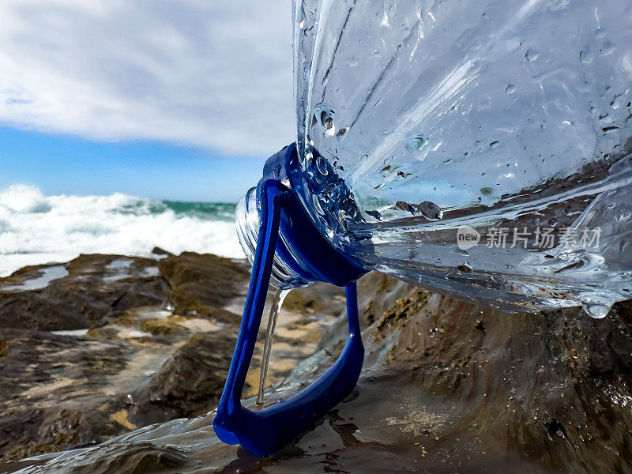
* **the blue carry loop camera depth:** 25.1 centimeters
* **the bottle mouth len:** 4.2 centimeters
* **the blue carry loop overall length:** 11.9 centimeters
* **measured depth of the bottle mouth:** 26.6 centimeters
